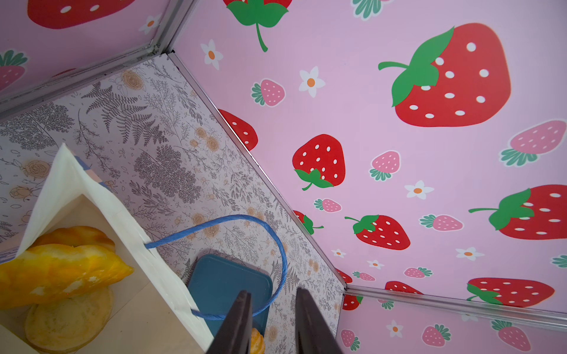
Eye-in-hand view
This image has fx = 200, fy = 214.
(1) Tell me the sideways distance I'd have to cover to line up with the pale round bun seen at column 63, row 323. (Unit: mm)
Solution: left: 284 mm
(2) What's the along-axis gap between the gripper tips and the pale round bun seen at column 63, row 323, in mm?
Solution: 94 mm
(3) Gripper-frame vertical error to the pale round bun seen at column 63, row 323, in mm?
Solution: down: 187 mm
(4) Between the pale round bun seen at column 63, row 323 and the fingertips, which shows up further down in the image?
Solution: the pale round bun seen at column 63, row 323
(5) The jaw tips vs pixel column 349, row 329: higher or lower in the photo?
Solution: higher
